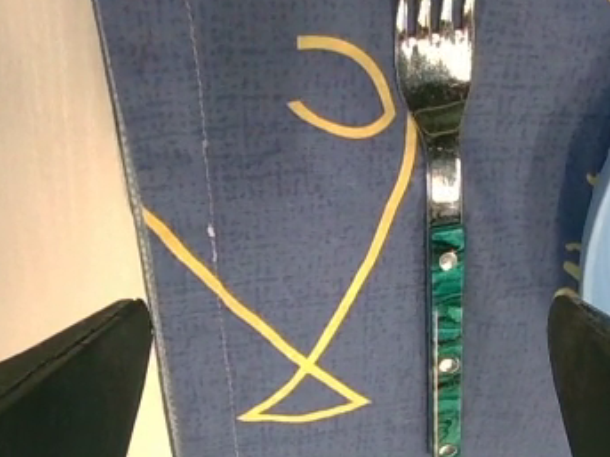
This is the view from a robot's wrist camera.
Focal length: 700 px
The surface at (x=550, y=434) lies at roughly 28.5 cm from the camera.
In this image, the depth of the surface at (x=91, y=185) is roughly 20.7 cm.
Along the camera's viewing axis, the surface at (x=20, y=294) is 22.0 cm out.
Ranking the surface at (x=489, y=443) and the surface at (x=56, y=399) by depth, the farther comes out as the surface at (x=489, y=443).
